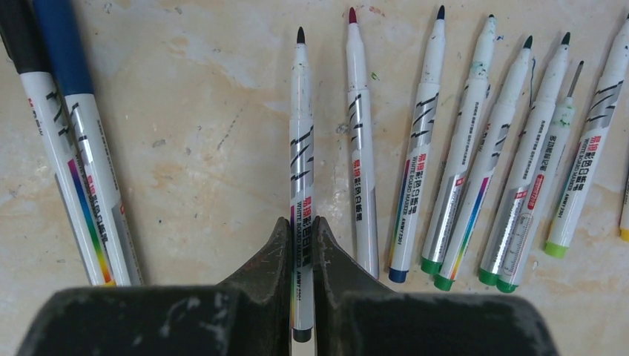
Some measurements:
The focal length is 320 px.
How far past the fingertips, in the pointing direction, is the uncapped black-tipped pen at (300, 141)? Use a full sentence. The approach depth from the fingertips to the uncapped black-tipped pen at (300, 141) is about 0.7 in.
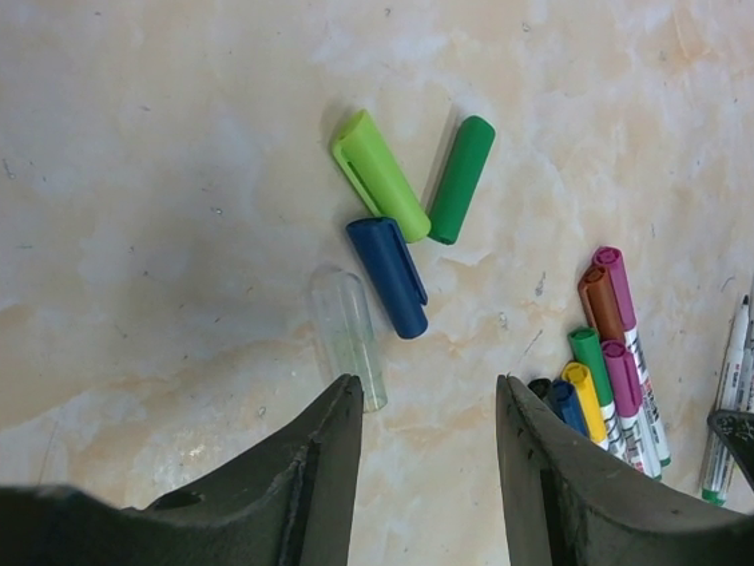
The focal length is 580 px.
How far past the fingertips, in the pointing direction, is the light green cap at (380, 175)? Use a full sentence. The approach depth from the fingertips to the light green cap at (380, 175) is about 2.3 in.
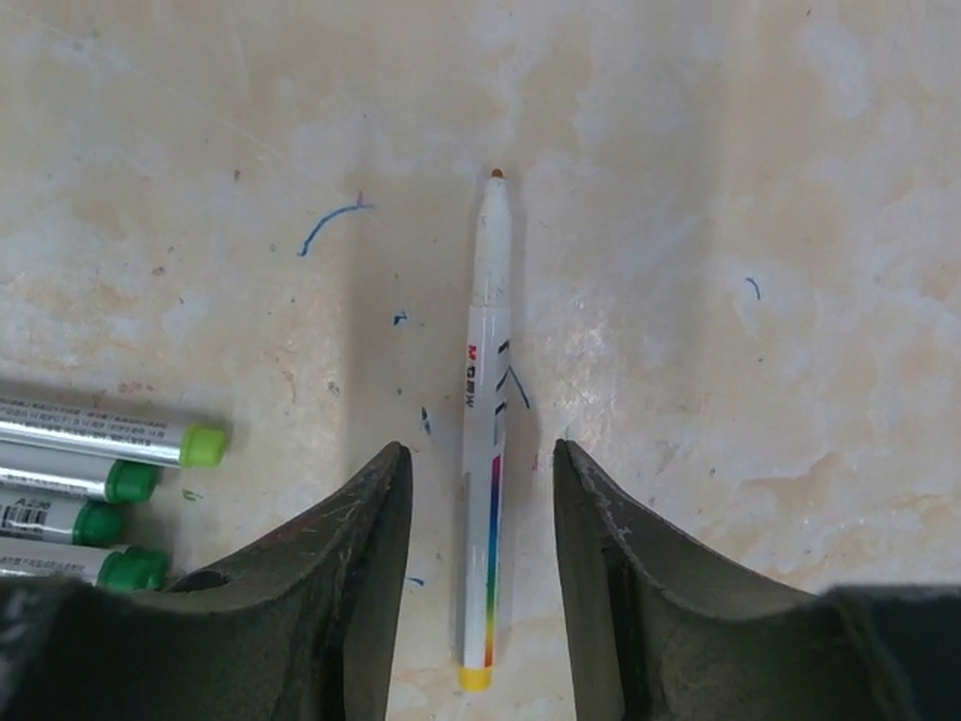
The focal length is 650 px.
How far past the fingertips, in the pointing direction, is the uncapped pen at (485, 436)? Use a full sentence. The approach depth from the fingertips to the uncapped pen at (485, 436) is about 0.4 in.
